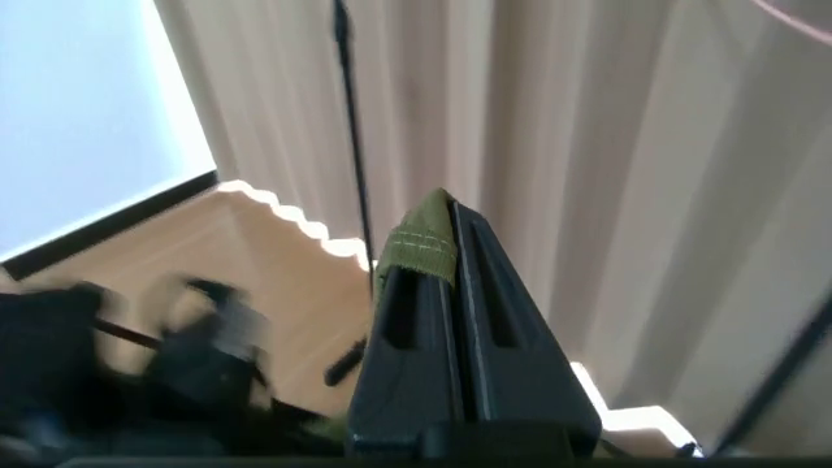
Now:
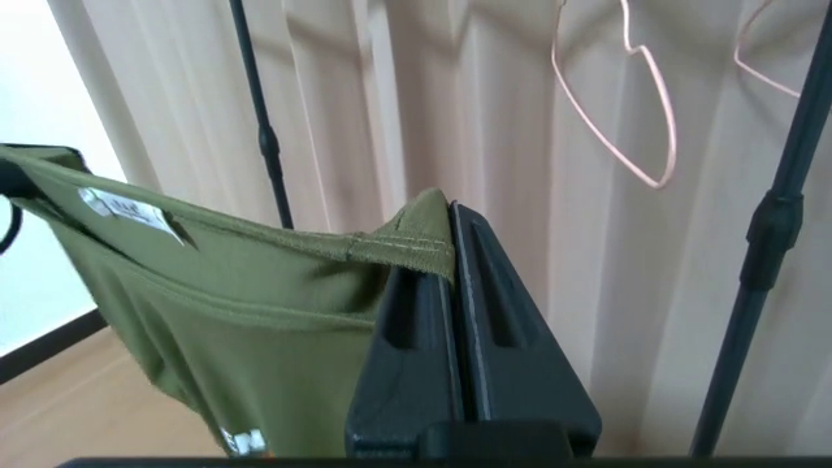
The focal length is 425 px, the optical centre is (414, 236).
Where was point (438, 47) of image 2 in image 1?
out of view
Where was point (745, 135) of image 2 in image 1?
out of view
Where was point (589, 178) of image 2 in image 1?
[698, 92]
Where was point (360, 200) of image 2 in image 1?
[429, 101]
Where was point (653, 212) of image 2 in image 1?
[766, 136]
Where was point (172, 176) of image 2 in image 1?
[228, 62]
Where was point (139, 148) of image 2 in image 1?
[196, 30]
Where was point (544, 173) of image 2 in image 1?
[646, 82]
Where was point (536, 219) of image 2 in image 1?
[624, 134]
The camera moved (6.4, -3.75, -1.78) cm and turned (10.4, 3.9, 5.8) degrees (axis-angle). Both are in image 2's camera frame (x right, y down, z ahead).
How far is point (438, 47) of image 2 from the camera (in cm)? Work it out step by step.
Match in image 1: out of view, so can't triangulate
Depth ≈ 63.9 cm
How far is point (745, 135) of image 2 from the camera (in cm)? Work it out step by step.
Match in image 1: out of view, so can't triangulate
Depth ≈ 52.0 cm
